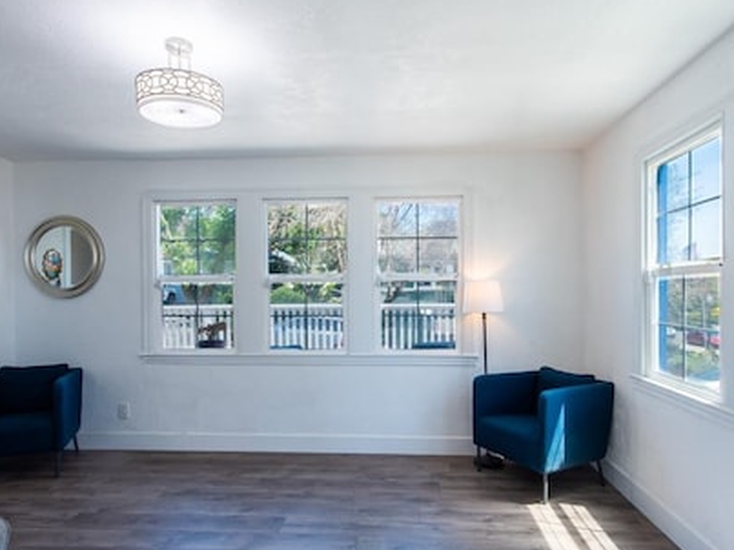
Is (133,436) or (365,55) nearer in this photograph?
(365,55)

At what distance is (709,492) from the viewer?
2155 millimetres

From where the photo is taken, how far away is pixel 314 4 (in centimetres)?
190

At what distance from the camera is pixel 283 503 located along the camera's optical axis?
2.95 meters

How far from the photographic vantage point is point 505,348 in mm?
3812

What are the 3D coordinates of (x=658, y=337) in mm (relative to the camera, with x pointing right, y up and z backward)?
(1807, -395, -2808)

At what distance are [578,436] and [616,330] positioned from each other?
783mm

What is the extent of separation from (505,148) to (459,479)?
2571mm

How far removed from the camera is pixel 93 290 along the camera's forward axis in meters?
4.14

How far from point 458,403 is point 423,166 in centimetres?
199

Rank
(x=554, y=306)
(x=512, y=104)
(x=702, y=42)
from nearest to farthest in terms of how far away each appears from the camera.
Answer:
1. (x=702, y=42)
2. (x=512, y=104)
3. (x=554, y=306)

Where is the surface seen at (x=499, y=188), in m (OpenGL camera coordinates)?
(1.11, 0.70, -3.86)

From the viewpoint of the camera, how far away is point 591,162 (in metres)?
3.65

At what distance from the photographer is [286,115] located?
3.08 m

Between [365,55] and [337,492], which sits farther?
[337,492]

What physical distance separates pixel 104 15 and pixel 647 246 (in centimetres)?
308

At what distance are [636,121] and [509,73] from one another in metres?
1.07

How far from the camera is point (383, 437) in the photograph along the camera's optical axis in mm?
3846

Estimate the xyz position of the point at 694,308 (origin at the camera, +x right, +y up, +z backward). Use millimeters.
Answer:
(1770, -187, -2444)

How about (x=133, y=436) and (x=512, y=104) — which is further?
(x=133, y=436)

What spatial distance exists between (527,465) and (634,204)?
5.98 ft

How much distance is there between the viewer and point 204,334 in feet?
13.5

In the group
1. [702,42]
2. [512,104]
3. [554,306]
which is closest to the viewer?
[702,42]
